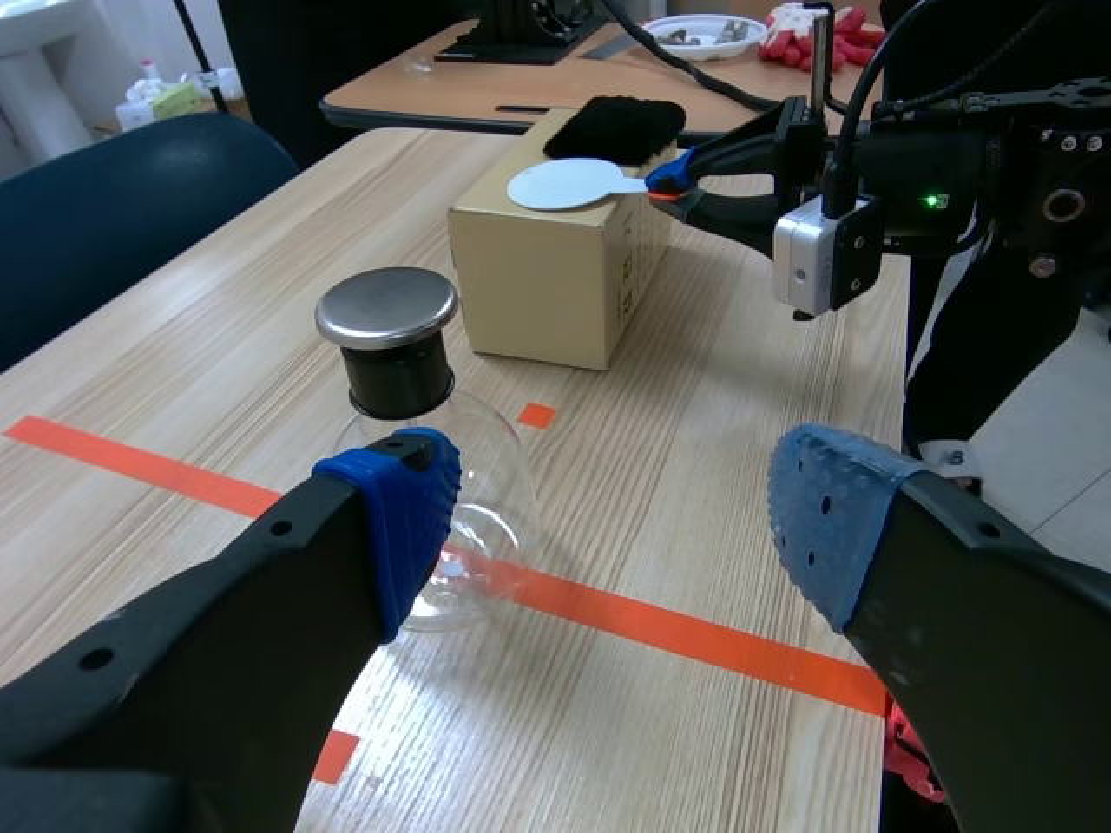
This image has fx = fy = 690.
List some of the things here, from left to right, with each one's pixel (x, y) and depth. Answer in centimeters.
dark blue chair: [78, 229], 58.2 cm
white plastic bottle: [151, 85], 194.0 cm
clear glass jar: [387, 325], 22.6 cm
cardboard box: [556, 287], 41.3 cm
white plate: [556, 184], 41.2 cm
black sponge: [620, 131], 44.6 cm
white plate: [703, 26], 95.4 cm
red glove: [788, 39], 84.0 cm

